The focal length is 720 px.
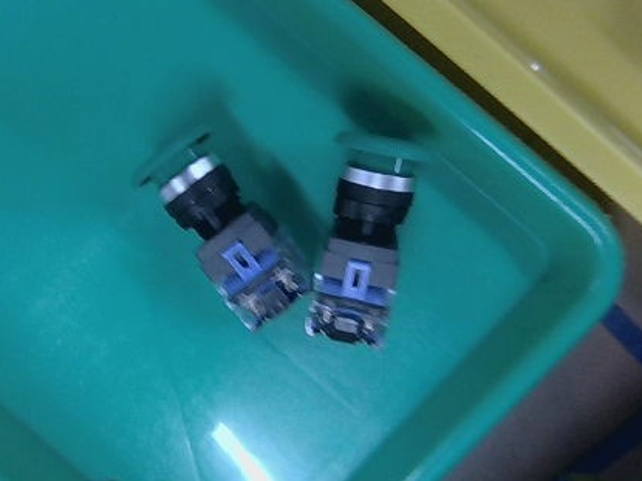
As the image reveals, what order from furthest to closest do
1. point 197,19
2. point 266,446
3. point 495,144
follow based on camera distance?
point 266,446
point 197,19
point 495,144

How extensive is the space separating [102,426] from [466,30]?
0.735 feet

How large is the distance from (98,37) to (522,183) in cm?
18.1

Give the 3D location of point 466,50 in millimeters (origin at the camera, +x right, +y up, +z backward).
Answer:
(52, 68, -261)

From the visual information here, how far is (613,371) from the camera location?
0.300 m

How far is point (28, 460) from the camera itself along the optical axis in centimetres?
31.0

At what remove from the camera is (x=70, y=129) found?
0.301 meters

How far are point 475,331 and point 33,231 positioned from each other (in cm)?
19.3

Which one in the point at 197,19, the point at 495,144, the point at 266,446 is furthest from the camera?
the point at 266,446

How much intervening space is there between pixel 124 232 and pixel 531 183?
0.167 metres

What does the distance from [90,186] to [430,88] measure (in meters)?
0.147

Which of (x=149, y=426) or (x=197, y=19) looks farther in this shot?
(x=149, y=426)

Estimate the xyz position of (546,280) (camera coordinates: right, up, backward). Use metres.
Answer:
(0.090, -0.016, -0.292)

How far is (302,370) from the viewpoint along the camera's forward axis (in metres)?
0.308

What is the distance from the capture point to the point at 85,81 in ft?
0.978

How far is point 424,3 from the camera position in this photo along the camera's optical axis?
0.853 feet

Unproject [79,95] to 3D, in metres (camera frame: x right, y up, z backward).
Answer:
(-0.102, 0.062, -0.299)

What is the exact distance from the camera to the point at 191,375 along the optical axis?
0.311m

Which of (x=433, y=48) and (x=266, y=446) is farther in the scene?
(x=266, y=446)

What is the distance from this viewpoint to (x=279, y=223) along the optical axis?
0.300m

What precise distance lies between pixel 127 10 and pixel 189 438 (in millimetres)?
185

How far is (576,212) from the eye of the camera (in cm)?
27.0
